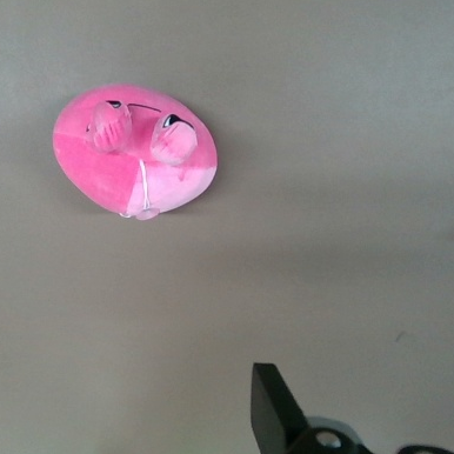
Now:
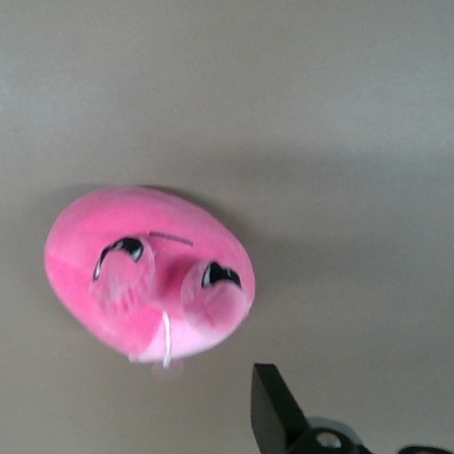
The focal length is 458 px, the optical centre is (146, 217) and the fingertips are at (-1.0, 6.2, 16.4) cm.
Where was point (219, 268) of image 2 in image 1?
[177, 118]
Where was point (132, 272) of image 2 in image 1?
[111, 113]
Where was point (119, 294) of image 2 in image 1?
[102, 128]
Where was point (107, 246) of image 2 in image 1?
[96, 106]
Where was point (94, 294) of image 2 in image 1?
[87, 142]
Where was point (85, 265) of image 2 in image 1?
[82, 132]
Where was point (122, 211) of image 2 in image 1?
[109, 91]
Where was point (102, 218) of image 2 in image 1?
[94, 97]
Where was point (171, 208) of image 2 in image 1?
[145, 90]
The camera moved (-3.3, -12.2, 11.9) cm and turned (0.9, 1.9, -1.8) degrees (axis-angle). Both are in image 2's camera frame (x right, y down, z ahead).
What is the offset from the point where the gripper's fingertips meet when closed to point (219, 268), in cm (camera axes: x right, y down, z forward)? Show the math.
Same point in image 1: (177, 118)
Lens distortion: small
Corrected for the turn = (177, 118) rotated by (-0.9, -1.9, 1.8) degrees = (165, 126)
Shift in y = 126 - 268 = -142 px
Pixels from centre = 126 - 217 = -91 px
Depth = (focal length * move down - pixels from centre * move ahead) / shift = (458 * (-12.2) - (-91) * 11.9) / (-142) = (-5587.6 - (-1082.9)) / (-142) = -4504.7 / (-142) = 31.7 cm
Right of the camera = (x - centre x) * depth / focal length = (219 - 146) * 31.7 / 458 = 5.1 cm
Down from the camera = (y - centre y) * depth / focal length = (268 - 217) * 31.7 / 458 = 3.5 cm
From the fingertips = (right, down, depth) - fingertips = (5.1, 3.5, 31.7) - (-1.0, 6.2, 16.4) = (6.1, -2.7, 15.3) cm
Would the fingertips close on that exact spot? no
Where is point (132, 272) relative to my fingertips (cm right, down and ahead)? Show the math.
Same point in image 1: (111, 113)
Lens distortion: small
Corrected for the turn = (111, 113) rotated by (-0.9, -1.9, 1.8) degrees = (99, 119)
Shift in y = 119 - 272 = -153 px
Pixels from centre = 119 - 217 = -98 px
Depth = (focal length * move down - pixels from centre * move ahead) / shift = (458 * (-12.2) - (-98) * 11.9) / (-153) = (-5587.6 - (-1166.2)) / (-153) = -4421.4 / (-153) = 28.9 cm
Right of the camera = (x - centre x) * depth / focal length = (132 - 146) * 28.9 / 458 = -0.9 cm
Down from the camera = (y - centre y) * depth / focal length = (272 - 217) * 28.9 / 458 = 3.5 cm
From the fingertips = (right, down, depth) - fingertips = (-0.9, 3.5, 28.9) - (-1.0, 6.2, 16.4) = (0.1, -2.7, 12.5) cm
Would the fingertips close on that exact spot? no
